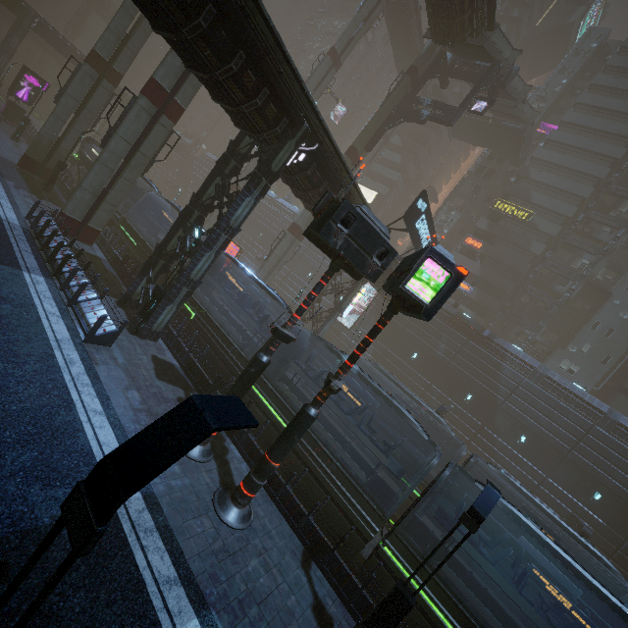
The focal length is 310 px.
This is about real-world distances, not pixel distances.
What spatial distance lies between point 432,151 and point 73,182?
54822 millimetres

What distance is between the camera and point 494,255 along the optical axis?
4272cm

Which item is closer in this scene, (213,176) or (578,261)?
(213,176)

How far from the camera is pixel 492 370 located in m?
31.1

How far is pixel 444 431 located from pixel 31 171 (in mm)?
41967

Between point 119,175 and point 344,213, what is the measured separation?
16322 mm

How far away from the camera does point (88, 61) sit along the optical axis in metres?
22.4

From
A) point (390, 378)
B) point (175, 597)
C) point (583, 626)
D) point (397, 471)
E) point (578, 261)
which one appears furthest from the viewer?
point (578, 261)

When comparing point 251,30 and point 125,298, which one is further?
point 125,298

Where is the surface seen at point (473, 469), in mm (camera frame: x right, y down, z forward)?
(15211, 14836, 29953)

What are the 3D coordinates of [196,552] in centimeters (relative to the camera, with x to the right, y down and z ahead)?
(-284, 578, 759)

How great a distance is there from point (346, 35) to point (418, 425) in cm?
4114

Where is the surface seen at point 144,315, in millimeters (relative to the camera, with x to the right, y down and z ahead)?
(-7505, 65, 13922)

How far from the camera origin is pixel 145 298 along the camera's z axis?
48.2 ft

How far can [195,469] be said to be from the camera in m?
9.82

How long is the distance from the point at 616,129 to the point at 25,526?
204ft

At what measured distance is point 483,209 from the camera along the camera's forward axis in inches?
1884

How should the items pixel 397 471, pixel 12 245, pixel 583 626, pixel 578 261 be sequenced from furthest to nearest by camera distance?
pixel 578 261, pixel 12 245, pixel 397 471, pixel 583 626

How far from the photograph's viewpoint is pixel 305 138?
1394 cm

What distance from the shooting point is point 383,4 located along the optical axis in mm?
34938

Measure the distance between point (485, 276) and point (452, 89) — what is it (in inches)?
1399

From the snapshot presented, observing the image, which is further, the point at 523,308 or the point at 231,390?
the point at 523,308

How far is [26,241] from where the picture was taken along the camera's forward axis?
14875mm
